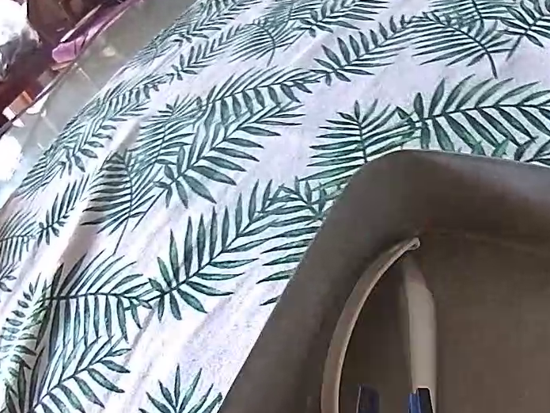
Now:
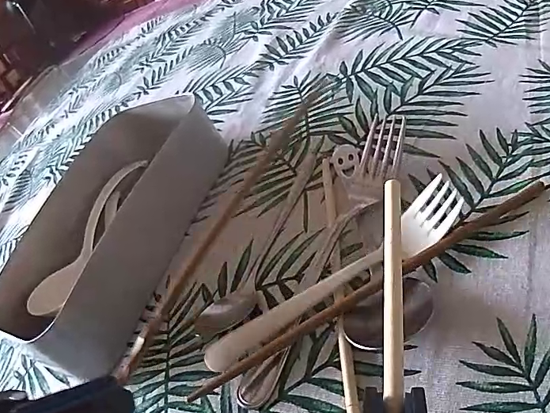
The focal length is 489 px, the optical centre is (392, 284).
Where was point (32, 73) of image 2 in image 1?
[100, 1]
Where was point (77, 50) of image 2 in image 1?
out of view
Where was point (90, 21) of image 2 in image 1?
out of view
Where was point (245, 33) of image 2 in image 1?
[504, 23]
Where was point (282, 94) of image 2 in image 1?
out of view
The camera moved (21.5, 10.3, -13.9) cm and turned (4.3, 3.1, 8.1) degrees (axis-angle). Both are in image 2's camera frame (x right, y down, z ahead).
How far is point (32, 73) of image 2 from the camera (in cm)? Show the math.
In image 1: (100, 1)
Lens distortion: too large to triangulate
Depth by eye ~ 134.9 cm
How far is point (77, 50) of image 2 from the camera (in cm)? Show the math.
In image 1: out of view, so can't triangulate
Depth by eye ~ 132.4 cm
